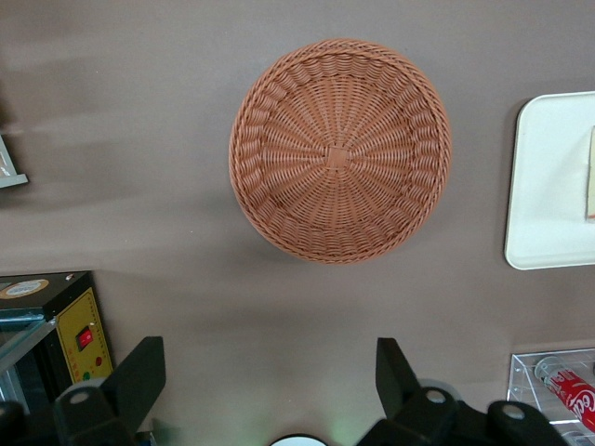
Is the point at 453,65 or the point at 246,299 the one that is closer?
the point at 453,65

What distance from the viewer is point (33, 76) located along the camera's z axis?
1.600 feet

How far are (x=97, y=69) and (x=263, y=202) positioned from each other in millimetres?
288

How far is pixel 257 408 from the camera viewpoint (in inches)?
25.77

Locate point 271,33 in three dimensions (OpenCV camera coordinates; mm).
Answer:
(-39, -258, 477)

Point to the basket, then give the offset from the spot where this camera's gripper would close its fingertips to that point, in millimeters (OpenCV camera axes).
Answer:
(340, 150), offset (70, -162, 349)

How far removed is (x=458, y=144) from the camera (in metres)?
0.526

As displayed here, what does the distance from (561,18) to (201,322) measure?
0.686 meters

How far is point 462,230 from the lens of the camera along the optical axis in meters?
0.565

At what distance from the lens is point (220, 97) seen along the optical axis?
0.499 m

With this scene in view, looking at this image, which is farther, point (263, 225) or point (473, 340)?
point (473, 340)

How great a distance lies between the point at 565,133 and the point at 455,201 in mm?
181

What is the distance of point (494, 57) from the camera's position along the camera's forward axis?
49.2 centimetres

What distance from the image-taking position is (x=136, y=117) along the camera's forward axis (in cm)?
50.5

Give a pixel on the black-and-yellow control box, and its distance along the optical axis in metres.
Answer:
(69, 320), 0.506 metres

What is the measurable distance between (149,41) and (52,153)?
8.46 inches

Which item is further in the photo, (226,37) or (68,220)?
(68,220)

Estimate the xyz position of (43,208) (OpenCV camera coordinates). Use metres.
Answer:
(-0.388, -0.029, 0.541)

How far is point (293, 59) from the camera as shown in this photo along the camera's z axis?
0.435 meters
